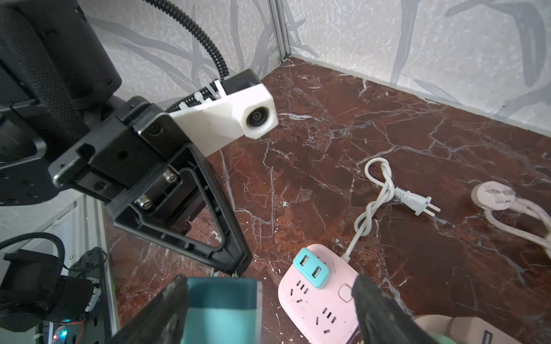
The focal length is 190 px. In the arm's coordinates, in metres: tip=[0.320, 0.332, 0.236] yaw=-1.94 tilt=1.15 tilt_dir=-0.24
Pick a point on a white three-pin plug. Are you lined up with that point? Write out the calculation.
White three-pin plug: pixel (491, 193)
Spot straight below the gripper: (310, 314)
Gap right in the image: about 0.257 m
Gap up in the image: about 0.118 m
Image right, in the arm's axes = (cos(yaw), sin(yaw)) = (cos(-1.94), sin(-1.94)) = (-0.361, -0.933)
Image up, in the arm's axes = (-sin(yaw), cos(yaw)) = (0.933, -0.361)
Move = gap right * image right + gap up * image up = 0.257 * (-0.361, -0.933) + 0.118 * (0.933, -0.361) = (0.017, -0.282) m
Target = tip + move = (0.320, 0.332) + (0.017, -0.282) = (0.337, 0.050) m
Distance to move = sqrt(0.017^2 + (-0.282)^2) = 0.283 m
Lined up (within 0.02 m)? 0.283 >= 0.02, so no
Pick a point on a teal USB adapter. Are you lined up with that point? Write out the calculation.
Teal USB adapter: pixel (311, 271)
Spot straight below the gripper: (310, 314)
Gap right in the image: about 0.012 m
Gap up in the image: about 0.037 m
Image right, in the arm's axes = (cos(yaw), sin(yaw)) = (cos(-1.94), sin(-1.94)) = (-0.361, -0.933)
Image up, in the arm's axes = (-sin(yaw), cos(yaw)) = (0.933, -0.361)
Move = gap right * image right + gap up * image up = 0.012 * (-0.361, -0.933) + 0.037 * (0.933, -0.361) = (0.030, -0.025) m
Target = tip + move = (0.320, 0.332) + (0.030, -0.025) = (0.350, 0.307) m
Distance to move = sqrt(0.030^2 + (-0.025)^2) = 0.039 m
Lined up (within 0.02 m)? 0.039 >= 0.02, so no
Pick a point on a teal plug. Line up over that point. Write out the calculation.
Teal plug: pixel (220, 310)
Spot straight below the gripper: (310, 314)
Gap right in the image: about -0.023 m
Gap up in the image: about -0.009 m (as if seen from straight overhead; perspective puts the point's pixel above the landing spot)
Image right, in the arm's axes = (cos(yaw), sin(yaw)) = (cos(-1.94), sin(-1.94)) = (-0.361, -0.933)
Image up, in the arm's axes = (-sin(yaw), cos(yaw)) = (0.933, -0.361)
Move = gap right * image right + gap up * image up = -0.023 * (-0.361, -0.933) + (-0.009) * (0.933, -0.361) = (0.000, 0.025) m
Target = tip + move = (0.320, 0.332) + (0.000, 0.025) = (0.320, 0.357) m
Distance to move = sqrt(0.000^2 + 0.025^2) = 0.025 m
Lined up already (within 0.02 m)? 0.025 >= 0.02, so no
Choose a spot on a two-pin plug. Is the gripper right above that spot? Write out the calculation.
Two-pin plug: pixel (414, 202)
Spot straight below the gripper: (310, 314)
Gap right in the image: about 0.168 m
Gap up in the image: about 0.123 m
Image right, in the arm's axes = (cos(yaw), sin(yaw)) = (cos(-1.94), sin(-1.94)) = (-0.361, -0.933)
Image up, in the arm's axes = (-sin(yaw), cos(yaw)) = (0.933, -0.361)
Move = gap right * image right + gap up * image up = 0.168 * (-0.361, -0.933) + 0.123 * (0.933, -0.361) = (0.054, -0.201) m
Target = tip + move = (0.320, 0.332) + (0.054, -0.201) = (0.374, 0.131) m
Distance to move = sqrt(0.054^2 + (-0.201)^2) = 0.208 m
Lined up (within 0.02 m)? 0.208 >= 0.02, so no
